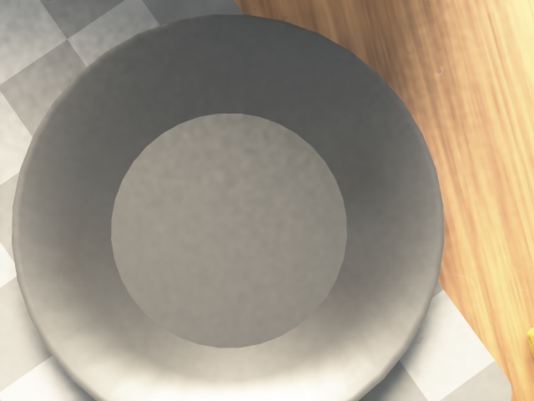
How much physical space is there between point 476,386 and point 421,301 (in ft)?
0.144

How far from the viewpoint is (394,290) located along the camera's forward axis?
487mm

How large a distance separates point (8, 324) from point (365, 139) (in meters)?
0.155

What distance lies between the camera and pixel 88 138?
0.496 metres

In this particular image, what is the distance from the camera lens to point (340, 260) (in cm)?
49.9

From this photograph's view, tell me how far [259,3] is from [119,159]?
85 millimetres

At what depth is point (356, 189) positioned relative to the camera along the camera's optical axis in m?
0.500

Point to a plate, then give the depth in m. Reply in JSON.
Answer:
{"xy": [228, 218], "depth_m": 0.501}

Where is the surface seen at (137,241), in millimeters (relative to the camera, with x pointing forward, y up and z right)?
(499, -16, -50)

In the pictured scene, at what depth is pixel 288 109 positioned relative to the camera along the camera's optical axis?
1.653 feet

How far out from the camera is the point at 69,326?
0.483 m

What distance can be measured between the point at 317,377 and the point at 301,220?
2.41 inches

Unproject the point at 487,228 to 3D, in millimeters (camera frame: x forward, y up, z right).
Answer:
(508, -11, 87)

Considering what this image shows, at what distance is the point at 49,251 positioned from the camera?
488 mm

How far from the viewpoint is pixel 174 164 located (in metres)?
0.504
